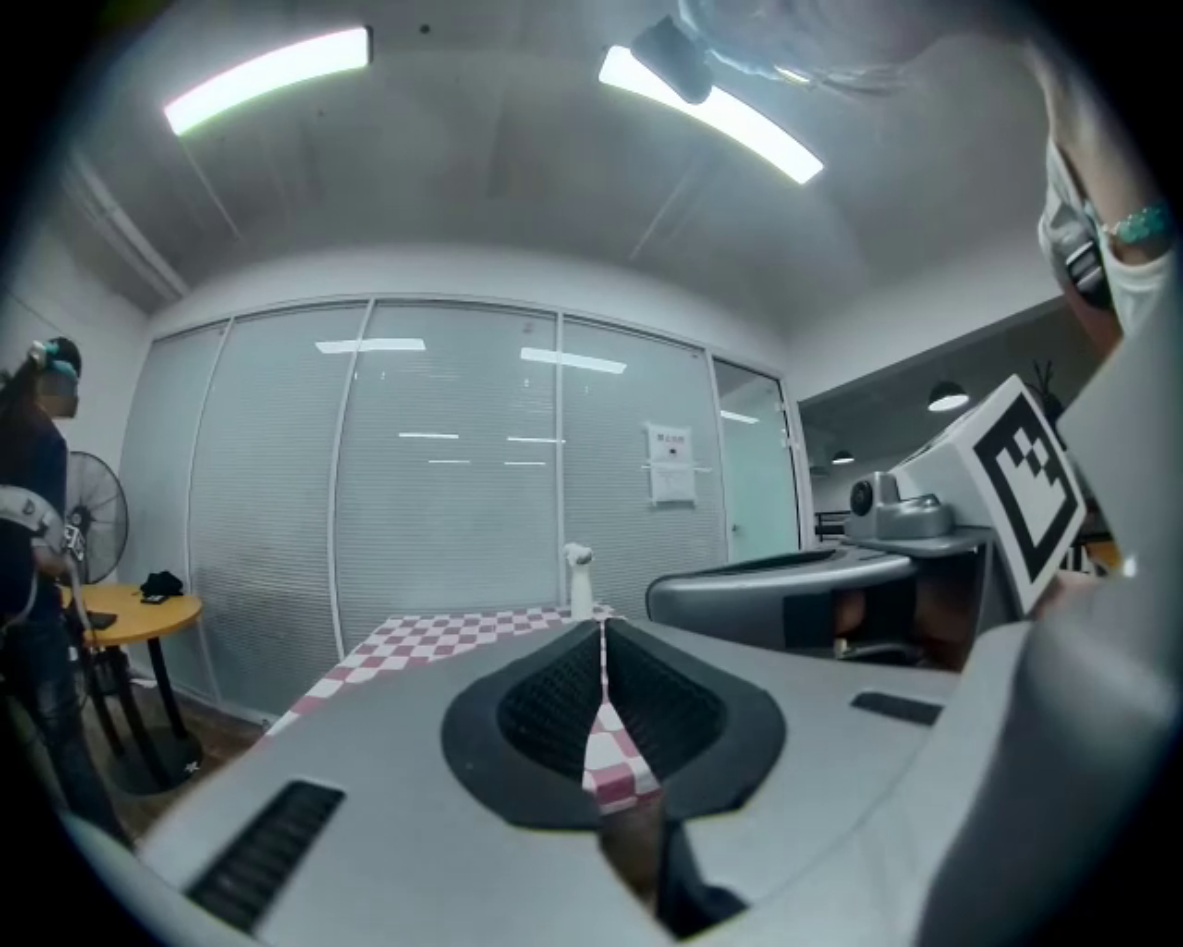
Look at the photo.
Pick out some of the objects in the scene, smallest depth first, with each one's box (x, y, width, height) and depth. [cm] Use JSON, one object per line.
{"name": "white spray bottle", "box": [564, 542, 29, 79], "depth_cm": 108.7}
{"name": "white paper sign", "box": [651, 461, 46, 42], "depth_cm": 161.3}
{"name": "white paper sign", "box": [647, 424, 46, 42], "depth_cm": 164.5}

